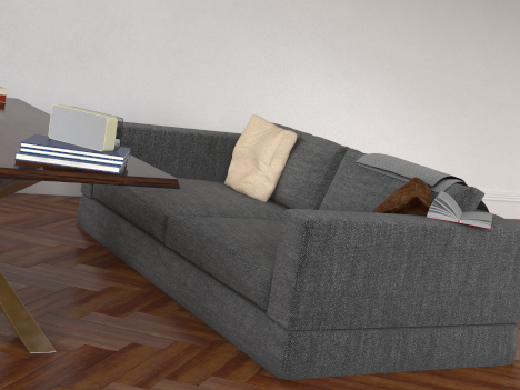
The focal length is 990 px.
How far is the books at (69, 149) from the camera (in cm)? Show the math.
Edge pixels: (21, 142), (129, 151)
Real size ≈ 38.7 cm
Size in the image = √((129 − 21)² + (151 − 142)²) = 108 px
Depth = focal length × real size ÷ size in the image = 990 × 38.7 ÷ 108 = 354.8 cm
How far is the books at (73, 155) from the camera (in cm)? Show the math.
Edge pixels: (17, 153), (128, 157)
Real size ≈ 39.5 cm
Size in the image = √((128 − 17)² + (157 − 153)²) = 111 px
Depth = focal length × real size ÷ size in the image = 990 × 39.5 ÷ 111 = 352.3 cm
